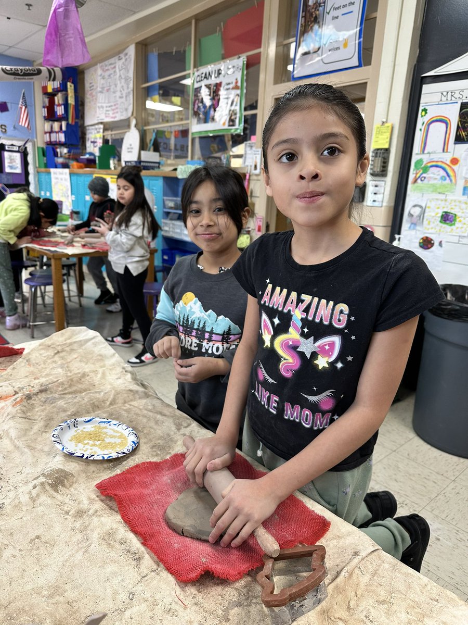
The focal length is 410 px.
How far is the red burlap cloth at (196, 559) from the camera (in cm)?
70.0
